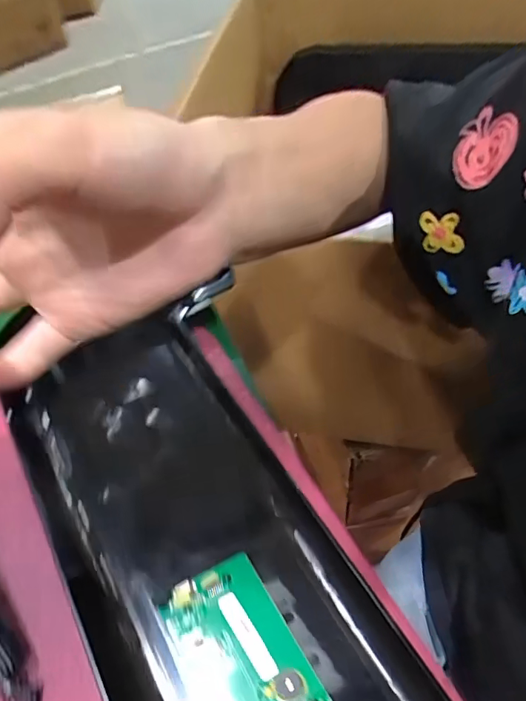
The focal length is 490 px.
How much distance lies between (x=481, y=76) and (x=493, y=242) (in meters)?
0.088

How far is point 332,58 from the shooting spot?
0.907 meters

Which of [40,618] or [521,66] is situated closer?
[40,618]

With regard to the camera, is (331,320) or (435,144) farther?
(331,320)

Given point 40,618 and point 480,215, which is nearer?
point 40,618

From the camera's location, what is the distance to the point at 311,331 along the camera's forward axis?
0.543m

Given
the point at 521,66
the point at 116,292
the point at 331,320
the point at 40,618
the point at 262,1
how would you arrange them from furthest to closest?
1. the point at 262,1
2. the point at 331,320
3. the point at 521,66
4. the point at 40,618
5. the point at 116,292

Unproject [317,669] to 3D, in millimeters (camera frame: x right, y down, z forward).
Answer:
(29, 171, 220)

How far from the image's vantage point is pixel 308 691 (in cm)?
20.6

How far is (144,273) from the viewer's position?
0.224 m

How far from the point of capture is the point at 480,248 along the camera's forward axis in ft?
1.060

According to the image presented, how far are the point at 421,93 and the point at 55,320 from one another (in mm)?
263

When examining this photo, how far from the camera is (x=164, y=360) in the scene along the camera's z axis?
38.4 centimetres

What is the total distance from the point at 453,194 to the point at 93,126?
0.679 ft

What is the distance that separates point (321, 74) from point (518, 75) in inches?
26.35

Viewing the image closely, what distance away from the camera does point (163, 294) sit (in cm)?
22.9

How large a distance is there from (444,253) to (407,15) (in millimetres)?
832

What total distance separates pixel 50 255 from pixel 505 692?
399 millimetres

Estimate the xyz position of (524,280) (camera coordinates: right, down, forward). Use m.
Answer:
(0.137, -0.027, 0.283)

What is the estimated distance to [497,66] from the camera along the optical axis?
0.333 metres

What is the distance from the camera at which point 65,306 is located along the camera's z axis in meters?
0.226

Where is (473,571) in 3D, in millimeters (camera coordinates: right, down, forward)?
(177, 190, 375)

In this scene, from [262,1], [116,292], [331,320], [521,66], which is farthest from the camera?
[262,1]
